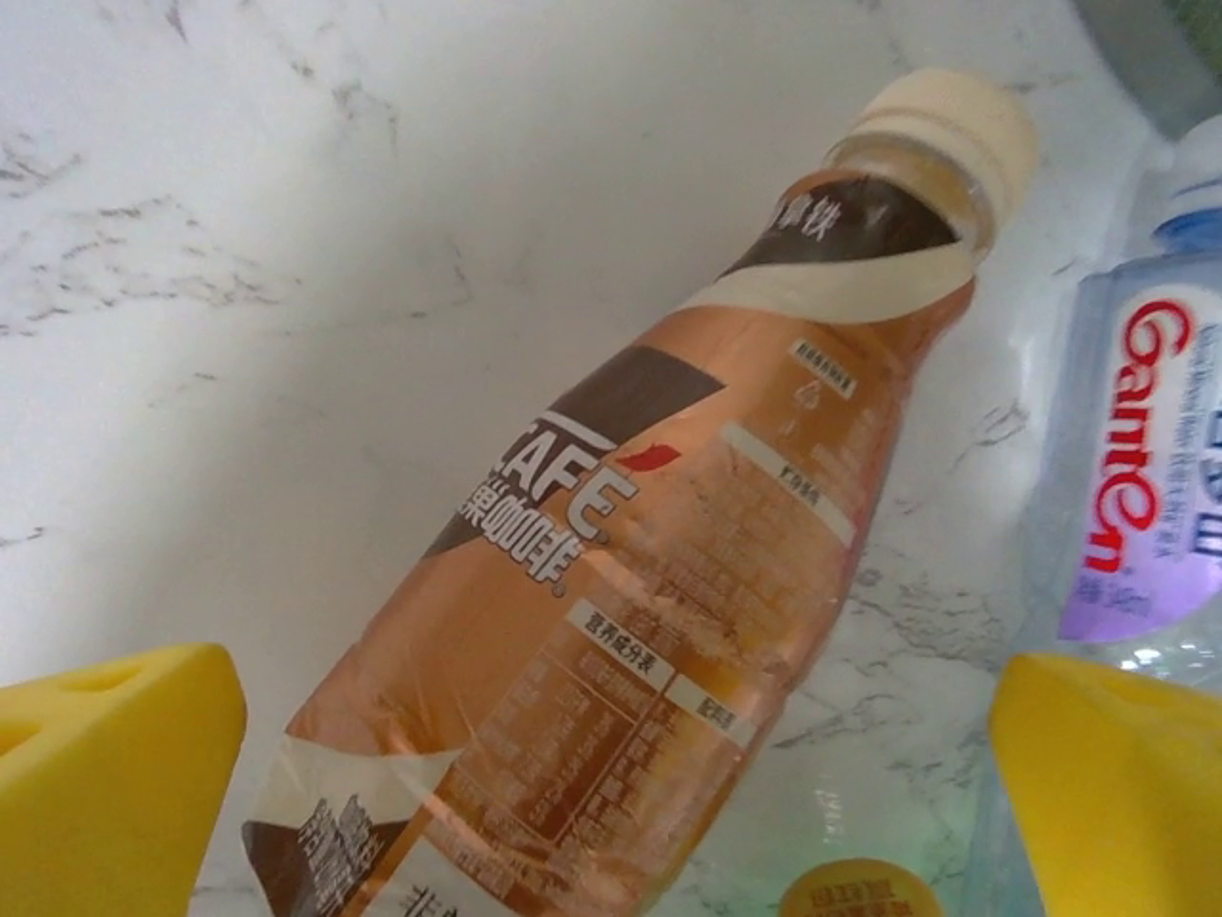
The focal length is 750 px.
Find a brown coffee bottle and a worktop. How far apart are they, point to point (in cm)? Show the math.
Brown coffee bottle: pixel (650, 574), depth ≈ 9.4 cm
Worktop: pixel (287, 287), depth ≈ 13.5 cm
Offset across the image ≈ 7.8 cm
Depth offset = 13.5 - 9.4 = 4.1 cm
Distance = √(offset across the image² + depth offset²) = √(7.8² + 4.1²) = 8.8 cm
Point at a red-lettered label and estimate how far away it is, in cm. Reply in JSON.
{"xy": [1146, 459], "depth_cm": 12.8}
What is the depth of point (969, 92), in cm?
12.3
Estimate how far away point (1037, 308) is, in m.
0.161
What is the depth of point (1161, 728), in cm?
7.1
